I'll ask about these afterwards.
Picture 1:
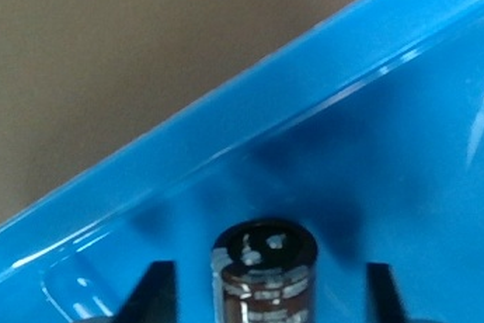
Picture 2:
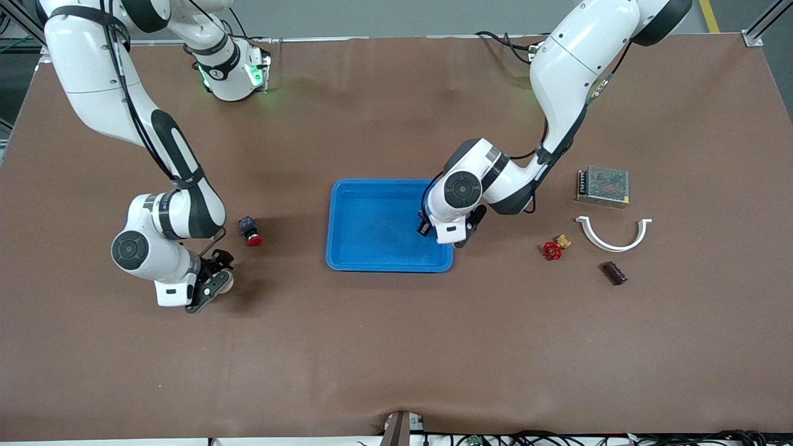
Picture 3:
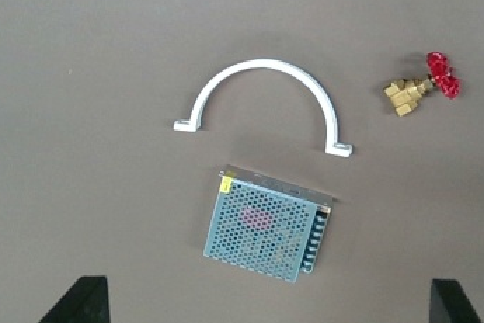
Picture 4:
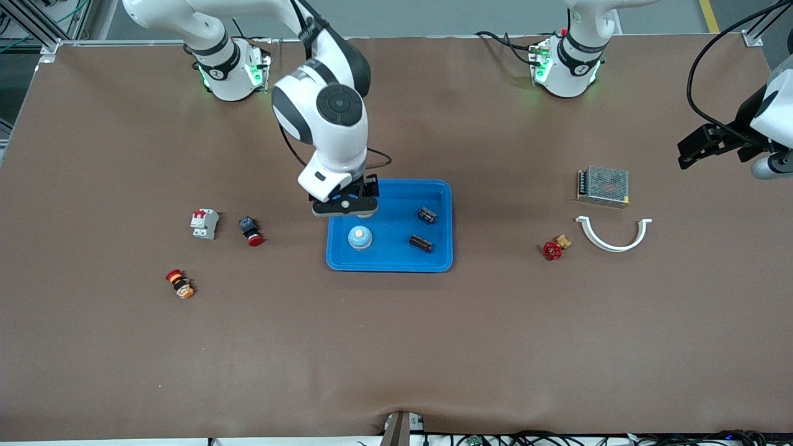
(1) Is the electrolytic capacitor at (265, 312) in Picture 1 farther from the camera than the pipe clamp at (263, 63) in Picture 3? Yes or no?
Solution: No.
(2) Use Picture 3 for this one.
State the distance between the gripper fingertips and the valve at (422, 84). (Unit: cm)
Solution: 43.8
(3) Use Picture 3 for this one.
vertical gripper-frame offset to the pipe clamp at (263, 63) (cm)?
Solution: up by 6.7
